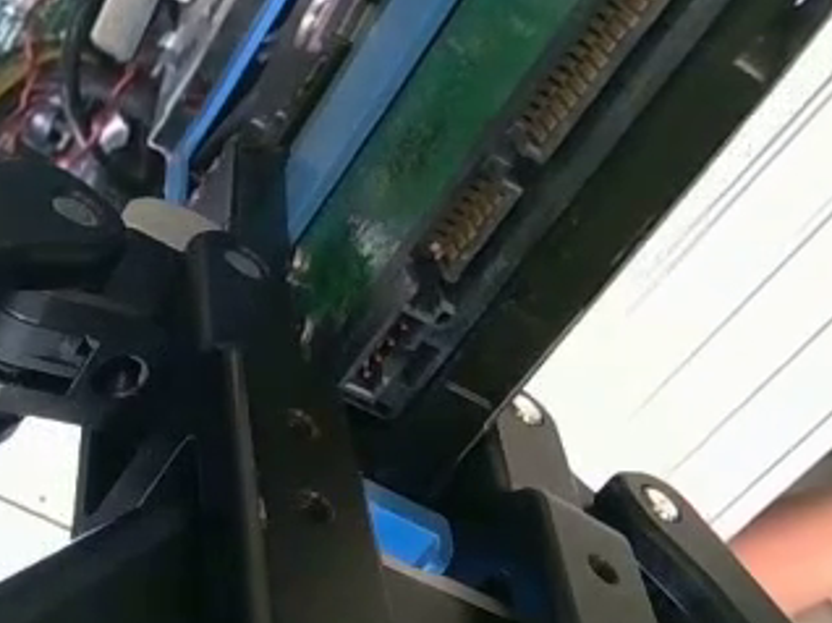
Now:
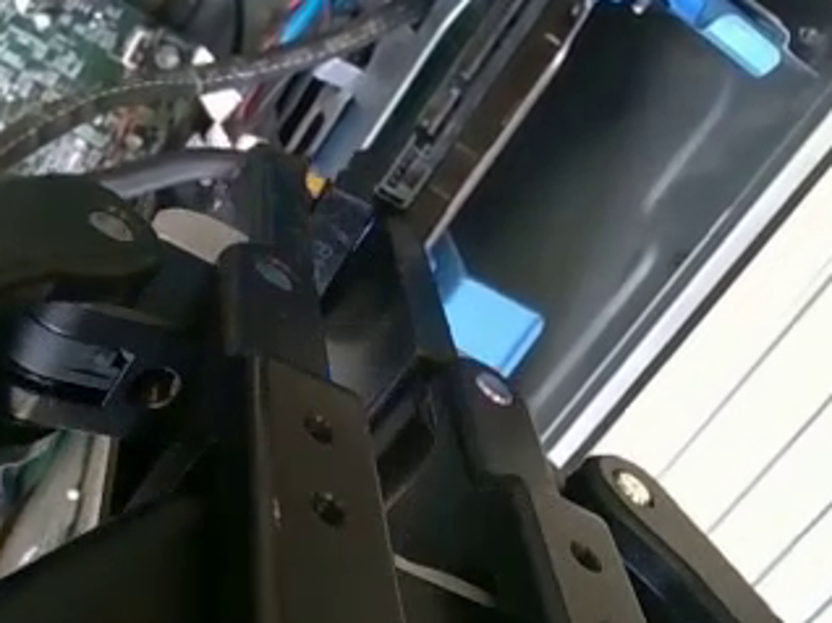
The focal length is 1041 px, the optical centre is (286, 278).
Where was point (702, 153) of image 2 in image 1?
out of view
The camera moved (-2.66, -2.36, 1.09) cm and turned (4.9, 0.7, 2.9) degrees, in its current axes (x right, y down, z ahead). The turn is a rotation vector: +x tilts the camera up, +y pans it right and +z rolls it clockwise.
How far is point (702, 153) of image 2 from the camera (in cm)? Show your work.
Same point in image 1: out of view, so can't triangulate
Estimated depth ≈ 23.8 cm
